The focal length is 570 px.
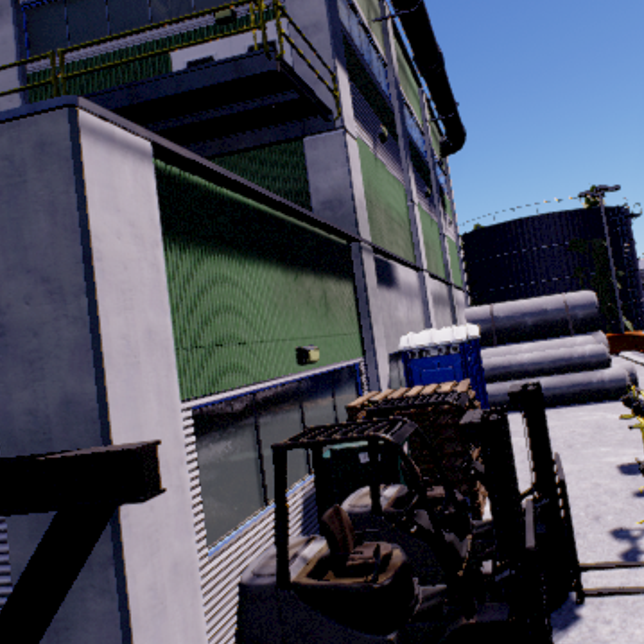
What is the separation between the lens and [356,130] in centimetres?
1415

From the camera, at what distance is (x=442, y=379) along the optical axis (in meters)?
12.6

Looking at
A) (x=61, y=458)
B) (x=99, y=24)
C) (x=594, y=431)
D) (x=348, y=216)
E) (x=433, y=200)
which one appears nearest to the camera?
(x=61, y=458)

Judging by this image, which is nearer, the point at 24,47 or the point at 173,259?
the point at 173,259

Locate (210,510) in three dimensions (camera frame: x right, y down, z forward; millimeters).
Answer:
(-1100, 1943, 6333)

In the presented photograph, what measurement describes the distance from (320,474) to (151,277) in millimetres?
2421

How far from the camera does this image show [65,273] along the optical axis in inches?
185

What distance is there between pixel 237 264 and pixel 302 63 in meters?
7.29

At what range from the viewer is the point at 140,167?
5.37 m

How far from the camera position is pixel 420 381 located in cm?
1270

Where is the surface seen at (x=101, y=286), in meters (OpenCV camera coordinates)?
(-1.65, -0.29, 4.71)

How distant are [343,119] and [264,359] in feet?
22.5

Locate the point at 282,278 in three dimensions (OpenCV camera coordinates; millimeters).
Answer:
(-521, -653, 8590)

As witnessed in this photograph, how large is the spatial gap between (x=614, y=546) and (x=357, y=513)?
10.9 ft

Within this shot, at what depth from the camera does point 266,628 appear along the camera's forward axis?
4.86m

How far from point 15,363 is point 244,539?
3.13m

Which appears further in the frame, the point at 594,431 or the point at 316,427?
the point at 594,431

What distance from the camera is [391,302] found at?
15.2 m

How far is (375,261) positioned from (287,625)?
33.7ft

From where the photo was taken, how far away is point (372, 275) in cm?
1273

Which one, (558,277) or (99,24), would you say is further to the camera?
(558,277)

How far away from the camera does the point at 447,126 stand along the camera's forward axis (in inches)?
1137

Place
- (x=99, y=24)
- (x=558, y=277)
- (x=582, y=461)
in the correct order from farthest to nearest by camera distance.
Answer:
(x=558, y=277) → (x=99, y=24) → (x=582, y=461)
